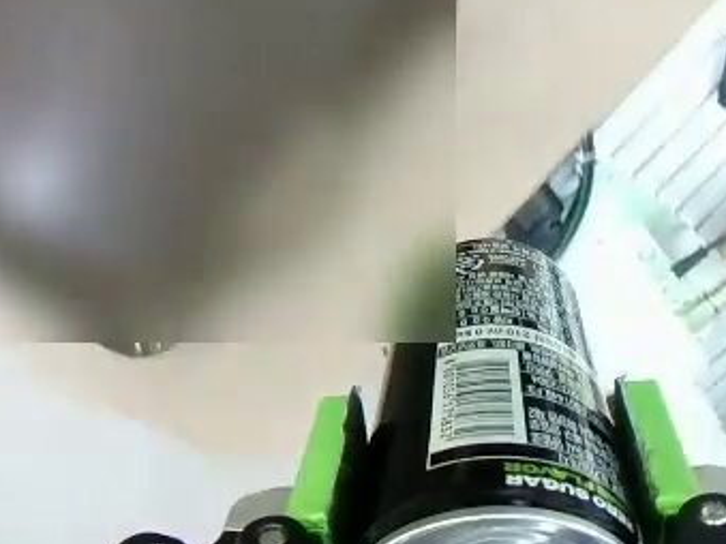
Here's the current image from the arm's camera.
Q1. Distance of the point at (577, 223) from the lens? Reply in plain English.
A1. Roughly 58.8 centimeters from the viewpoint.

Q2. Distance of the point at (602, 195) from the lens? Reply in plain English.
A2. Roughly 60.2 centimeters from the viewpoint.

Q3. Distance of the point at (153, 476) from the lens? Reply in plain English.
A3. Roughly 55.7 centimeters from the viewpoint.

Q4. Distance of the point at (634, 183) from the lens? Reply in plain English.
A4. Roughly 60.5 centimeters from the viewpoint.

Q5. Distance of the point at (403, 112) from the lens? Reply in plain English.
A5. Roughly 39.7 centimeters from the viewpoint.

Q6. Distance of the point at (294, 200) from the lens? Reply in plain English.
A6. Roughly 42.2 centimeters from the viewpoint.

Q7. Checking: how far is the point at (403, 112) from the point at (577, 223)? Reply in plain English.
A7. I get 24.5 centimeters.

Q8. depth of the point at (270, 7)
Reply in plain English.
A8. About 35.8 centimeters.

